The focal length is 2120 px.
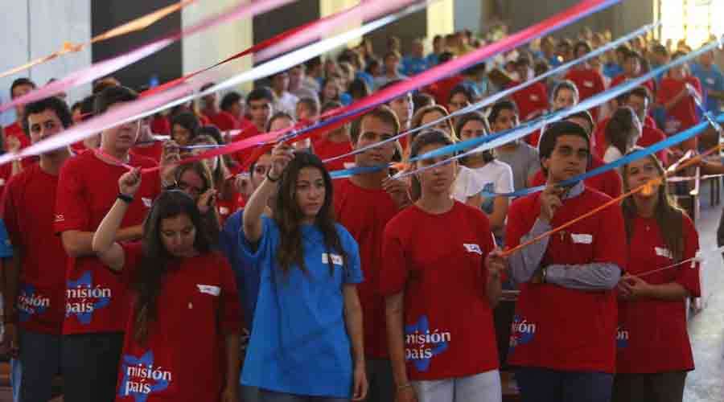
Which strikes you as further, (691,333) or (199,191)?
(691,333)

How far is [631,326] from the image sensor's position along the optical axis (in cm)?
946

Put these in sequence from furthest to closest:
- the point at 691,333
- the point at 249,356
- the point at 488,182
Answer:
the point at 691,333, the point at 488,182, the point at 249,356

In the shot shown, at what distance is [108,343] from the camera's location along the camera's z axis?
915cm

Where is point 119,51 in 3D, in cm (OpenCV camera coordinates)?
(-295, -182, 2581)

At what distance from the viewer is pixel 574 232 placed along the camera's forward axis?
8994 millimetres

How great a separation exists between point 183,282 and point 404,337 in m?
0.96

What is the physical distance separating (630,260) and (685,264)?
0.81ft

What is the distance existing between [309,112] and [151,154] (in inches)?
153

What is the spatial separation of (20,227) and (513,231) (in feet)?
7.63

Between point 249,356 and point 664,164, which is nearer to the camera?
point 249,356

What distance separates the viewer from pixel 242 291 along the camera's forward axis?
9193mm

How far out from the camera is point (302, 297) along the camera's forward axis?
8.36 meters

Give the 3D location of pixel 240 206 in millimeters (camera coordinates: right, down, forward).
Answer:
(-698, 30, 12139)

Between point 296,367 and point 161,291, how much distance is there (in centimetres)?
87

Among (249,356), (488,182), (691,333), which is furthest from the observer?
(691,333)

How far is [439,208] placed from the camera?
28.8 ft

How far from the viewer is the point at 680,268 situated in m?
9.53

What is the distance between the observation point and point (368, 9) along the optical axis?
19.7 feet

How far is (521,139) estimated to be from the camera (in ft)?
46.1

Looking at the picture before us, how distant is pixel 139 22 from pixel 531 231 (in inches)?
105

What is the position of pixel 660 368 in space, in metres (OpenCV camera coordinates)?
(1.32, 0.74, 9.37)

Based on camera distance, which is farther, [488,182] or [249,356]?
[488,182]
